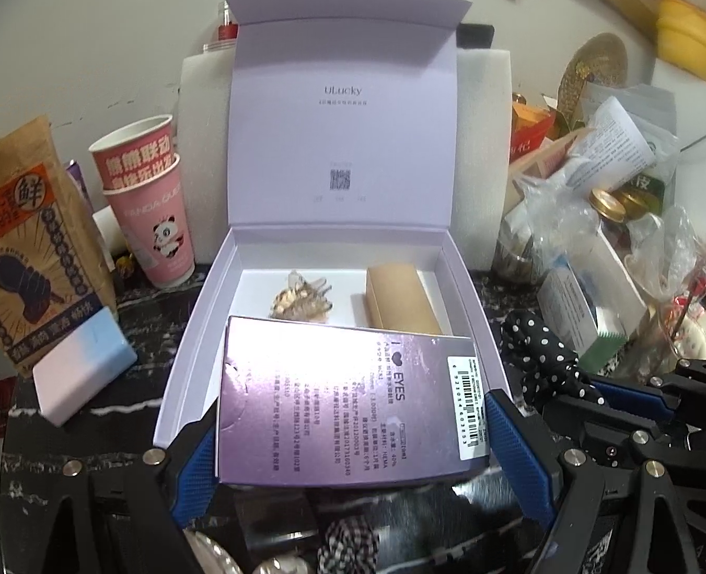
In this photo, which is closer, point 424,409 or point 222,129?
point 424,409

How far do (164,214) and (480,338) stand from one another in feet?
0.988

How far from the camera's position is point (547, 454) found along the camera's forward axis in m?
0.067

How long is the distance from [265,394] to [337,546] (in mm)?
124

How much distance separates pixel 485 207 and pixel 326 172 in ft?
0.540

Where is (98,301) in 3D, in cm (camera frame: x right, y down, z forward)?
(-26.0, 1.2, 25.1)

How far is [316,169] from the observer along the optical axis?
0.288 metres

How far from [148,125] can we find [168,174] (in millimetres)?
76

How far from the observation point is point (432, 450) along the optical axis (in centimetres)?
9.0

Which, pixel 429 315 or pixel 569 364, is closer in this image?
pixel 569 364

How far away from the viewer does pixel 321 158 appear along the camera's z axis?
0.285 metres

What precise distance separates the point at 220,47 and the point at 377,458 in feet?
1.326

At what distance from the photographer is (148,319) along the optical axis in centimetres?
28.7

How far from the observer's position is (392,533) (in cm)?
16.3

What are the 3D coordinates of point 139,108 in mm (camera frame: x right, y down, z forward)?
(-344, -292, 372)

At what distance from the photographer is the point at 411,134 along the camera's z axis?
280 millimetres

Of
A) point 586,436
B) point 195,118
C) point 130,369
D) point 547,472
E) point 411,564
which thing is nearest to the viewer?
point 547,472

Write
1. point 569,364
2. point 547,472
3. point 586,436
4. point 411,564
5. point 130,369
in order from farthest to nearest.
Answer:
point 130,369, point 411,564, point 569,364, point 586,436, point 547,472

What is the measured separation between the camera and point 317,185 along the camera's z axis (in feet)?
0.963

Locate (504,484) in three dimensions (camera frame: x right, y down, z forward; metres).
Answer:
(0.111, 0.145, 0.184)

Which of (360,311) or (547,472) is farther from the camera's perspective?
(360,311)

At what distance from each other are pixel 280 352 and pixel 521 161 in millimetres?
342

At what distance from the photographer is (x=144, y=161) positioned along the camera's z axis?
0.219m
